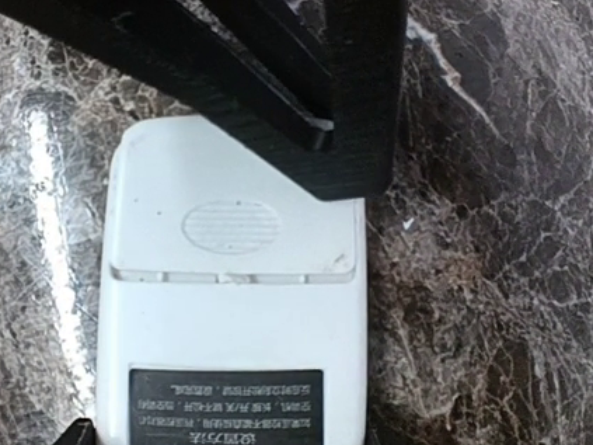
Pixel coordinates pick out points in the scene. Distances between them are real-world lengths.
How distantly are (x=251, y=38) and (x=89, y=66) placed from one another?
57mm

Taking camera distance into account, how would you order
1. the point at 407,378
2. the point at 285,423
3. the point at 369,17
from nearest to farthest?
1. the point at 369,17
2. the point at 285,423
3. the point at 407,378

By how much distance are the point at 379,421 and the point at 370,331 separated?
2.0 cm

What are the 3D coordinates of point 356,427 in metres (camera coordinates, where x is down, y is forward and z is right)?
(0.039, 0.085, 0.012)

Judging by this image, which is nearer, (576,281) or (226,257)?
(226,257)

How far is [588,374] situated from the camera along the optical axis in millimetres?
107

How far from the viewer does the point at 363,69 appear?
6.2 cm

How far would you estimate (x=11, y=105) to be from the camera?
11.3 cm

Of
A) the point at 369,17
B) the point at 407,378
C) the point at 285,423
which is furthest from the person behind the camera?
the point at 407,378

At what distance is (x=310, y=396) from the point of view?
0.281 feet

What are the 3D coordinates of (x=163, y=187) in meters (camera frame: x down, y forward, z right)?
(-0.007, 0.093, -0.026)

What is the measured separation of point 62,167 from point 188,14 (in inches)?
2.51

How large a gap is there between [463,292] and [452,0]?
0.269ft

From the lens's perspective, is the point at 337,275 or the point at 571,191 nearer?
the point at 337,275

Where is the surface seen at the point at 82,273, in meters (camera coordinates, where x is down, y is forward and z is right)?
(0.012, 0.106, -0.050)

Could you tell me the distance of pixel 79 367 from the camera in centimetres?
10.1

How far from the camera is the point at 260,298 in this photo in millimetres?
89

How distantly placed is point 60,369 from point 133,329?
3.2 cm

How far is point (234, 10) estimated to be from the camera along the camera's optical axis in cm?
8.3

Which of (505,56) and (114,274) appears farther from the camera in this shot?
(505,56)

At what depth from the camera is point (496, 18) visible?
0.126m

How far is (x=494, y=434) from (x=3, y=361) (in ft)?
0.398

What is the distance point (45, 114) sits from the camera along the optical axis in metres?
0.113
